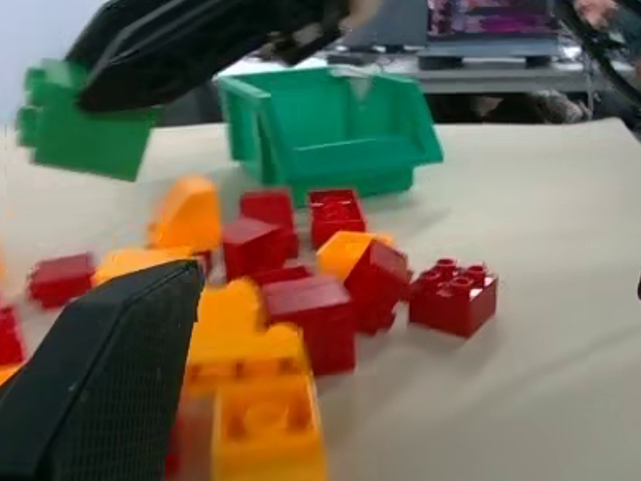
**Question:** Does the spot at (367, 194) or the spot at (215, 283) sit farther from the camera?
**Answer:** spot at (367, 194)

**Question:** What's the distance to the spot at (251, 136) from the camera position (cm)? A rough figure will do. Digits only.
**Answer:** 53

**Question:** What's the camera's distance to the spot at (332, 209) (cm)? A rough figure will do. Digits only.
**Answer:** 40

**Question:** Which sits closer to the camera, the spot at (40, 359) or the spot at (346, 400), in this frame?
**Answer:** spot at (40, 359)

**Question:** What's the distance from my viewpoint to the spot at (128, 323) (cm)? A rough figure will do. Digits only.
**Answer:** 8

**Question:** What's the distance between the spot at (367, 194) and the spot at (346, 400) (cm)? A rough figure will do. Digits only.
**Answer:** 25

